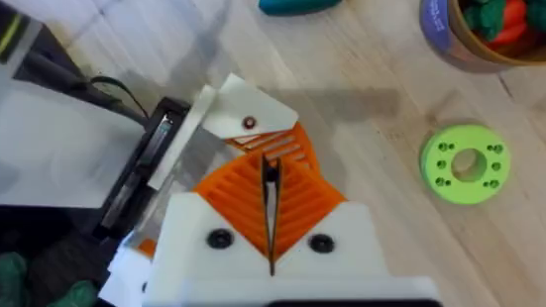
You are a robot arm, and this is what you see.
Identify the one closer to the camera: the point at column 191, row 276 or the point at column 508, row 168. The point at column 191, row 276.
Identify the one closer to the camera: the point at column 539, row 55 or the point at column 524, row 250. The point at column 539, row 55.
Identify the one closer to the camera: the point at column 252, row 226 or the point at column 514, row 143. The point at column 252, row 226.
